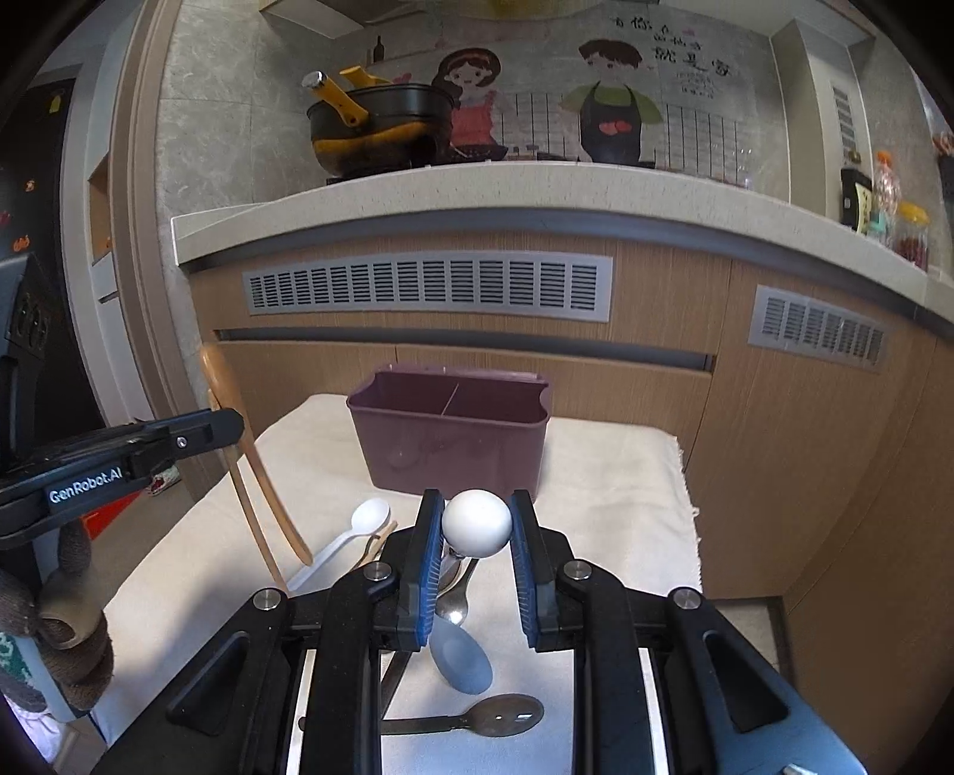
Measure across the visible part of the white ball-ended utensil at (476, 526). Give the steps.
Actual size ≈ 2.1 cm
Endpoints: (473, 558), (480, 489)
Size in the image = √((480 − 473)² + (558 − 489)²) = 69 px
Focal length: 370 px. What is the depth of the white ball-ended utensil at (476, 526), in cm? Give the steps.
Distance = focal length × actual size / size in the image = 370 × 2.1 / 69 = 11.3 cm
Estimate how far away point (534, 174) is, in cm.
34.1
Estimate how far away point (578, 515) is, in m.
0.338
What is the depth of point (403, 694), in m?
0.192
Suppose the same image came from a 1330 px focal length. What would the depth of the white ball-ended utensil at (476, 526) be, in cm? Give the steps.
Distance = focal length × actual size / size in the image = 1330 × 2.1 / 69 = 40.5 cm
